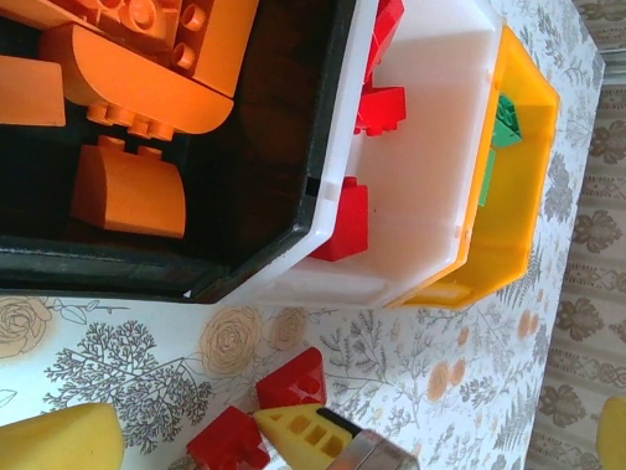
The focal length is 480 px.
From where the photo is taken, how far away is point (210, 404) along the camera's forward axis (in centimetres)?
25.9

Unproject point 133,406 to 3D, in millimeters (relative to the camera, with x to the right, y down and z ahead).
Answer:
(-83, 79, 227)

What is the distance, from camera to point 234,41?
0.196 m

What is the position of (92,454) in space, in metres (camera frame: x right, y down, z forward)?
(-0.039, 0.039, 0.087)

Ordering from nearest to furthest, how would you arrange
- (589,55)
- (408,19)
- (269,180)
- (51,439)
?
(51,439)
(269,180)
(408,19)
(589,55)

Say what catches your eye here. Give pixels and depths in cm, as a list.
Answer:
- white bin (427, 133): 28.2 cm

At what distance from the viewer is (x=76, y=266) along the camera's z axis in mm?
160

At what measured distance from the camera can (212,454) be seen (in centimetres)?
24.6

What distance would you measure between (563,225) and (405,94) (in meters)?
0.476

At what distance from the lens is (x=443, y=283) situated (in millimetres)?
342

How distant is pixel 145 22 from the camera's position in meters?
0.183

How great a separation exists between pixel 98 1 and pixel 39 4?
2.1 centimetres

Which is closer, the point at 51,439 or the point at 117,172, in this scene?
the point at 51,439

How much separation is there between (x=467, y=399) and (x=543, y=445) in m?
0.344

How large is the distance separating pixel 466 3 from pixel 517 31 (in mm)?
261

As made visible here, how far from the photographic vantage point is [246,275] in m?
0.198

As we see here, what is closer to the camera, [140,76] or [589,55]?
[140,76]

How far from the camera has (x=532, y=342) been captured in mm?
636
